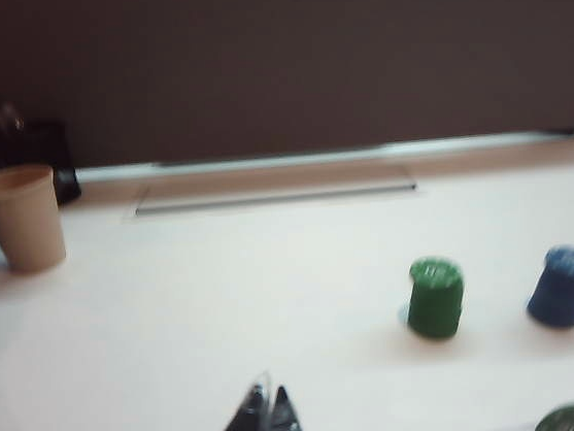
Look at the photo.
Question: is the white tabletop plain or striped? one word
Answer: plain

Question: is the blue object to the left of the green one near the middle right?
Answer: no, the blue object is to the right of it.

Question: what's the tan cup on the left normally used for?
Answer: holding drinks

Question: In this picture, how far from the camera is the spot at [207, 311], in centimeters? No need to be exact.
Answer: 42 centimetres

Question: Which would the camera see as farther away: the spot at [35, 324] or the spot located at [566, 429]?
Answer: the spot at [35, 324]

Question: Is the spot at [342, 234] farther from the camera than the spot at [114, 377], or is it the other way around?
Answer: the spot at [342, 234]

